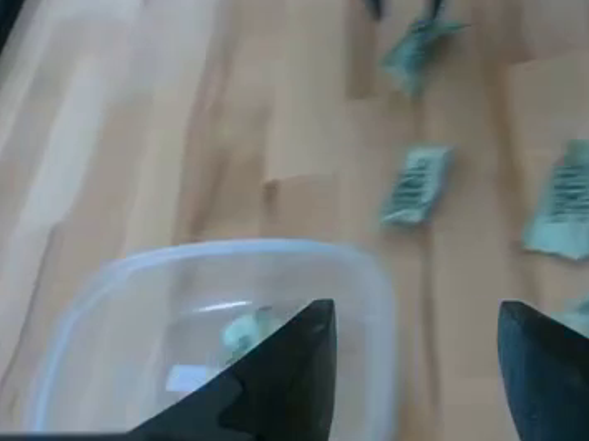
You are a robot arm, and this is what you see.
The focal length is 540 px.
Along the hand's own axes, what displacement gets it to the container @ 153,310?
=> 0.119 meters to the left; 0.074 meters down; 0.141 meters forward
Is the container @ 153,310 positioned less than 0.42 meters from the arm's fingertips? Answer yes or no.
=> Yes
